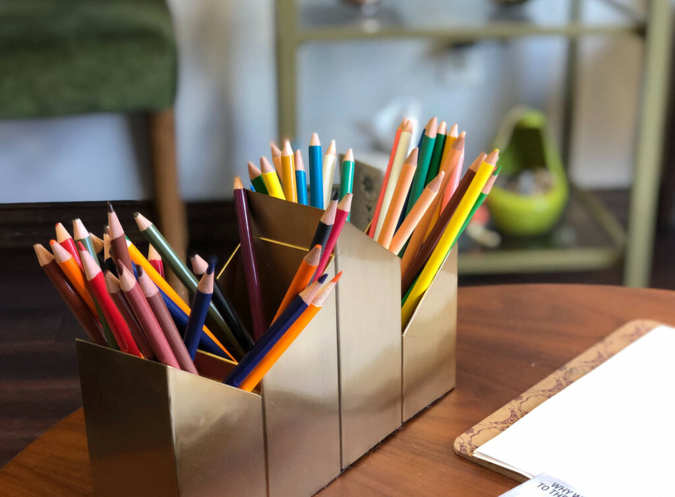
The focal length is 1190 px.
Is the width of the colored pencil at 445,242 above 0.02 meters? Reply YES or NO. NO
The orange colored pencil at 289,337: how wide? 0.006 meters
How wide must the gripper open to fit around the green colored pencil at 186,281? 0.008 meters
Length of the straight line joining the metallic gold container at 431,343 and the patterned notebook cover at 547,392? 0.087 meters
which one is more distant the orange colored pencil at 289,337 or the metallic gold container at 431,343 the metallic gold container
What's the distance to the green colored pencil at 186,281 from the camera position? 0.697 meters
